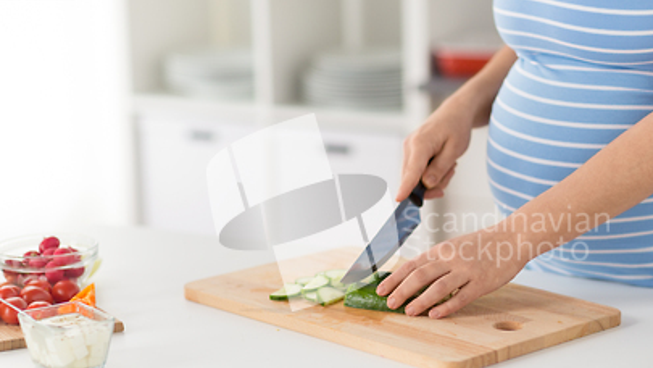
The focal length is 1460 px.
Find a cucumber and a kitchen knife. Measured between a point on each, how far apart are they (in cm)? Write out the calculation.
Cucumber: pixel (371, 296), depth: about 185.9 cm
Kitchen knife: pixel (389, 236), depth: about 196.7 cm
Gap across the image: about 7.7 cm
Depth gap = 196.7 - 185.9 = 10.8 cm
Straight-line distance = sqrt(gap across the image^2 + depth gap^2) = sqrt(7.7^2 + 10.8^2) = 13.3 cm
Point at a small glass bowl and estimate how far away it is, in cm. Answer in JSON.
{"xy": [68, 338], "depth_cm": 167.0}
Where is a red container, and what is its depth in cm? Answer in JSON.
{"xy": [465, 57], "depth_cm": 322.0}
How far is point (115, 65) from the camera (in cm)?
375.9
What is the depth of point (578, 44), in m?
1.978
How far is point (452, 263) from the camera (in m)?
1.819
